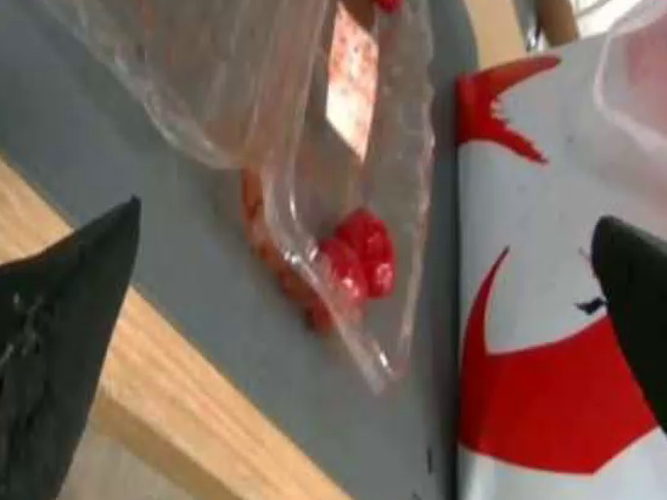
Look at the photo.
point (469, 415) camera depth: 36 cm
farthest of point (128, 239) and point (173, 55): point (173, 55)
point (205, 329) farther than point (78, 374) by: 9 cm
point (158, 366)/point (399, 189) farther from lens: point (399, 189)
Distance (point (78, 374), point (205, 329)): 9 cm
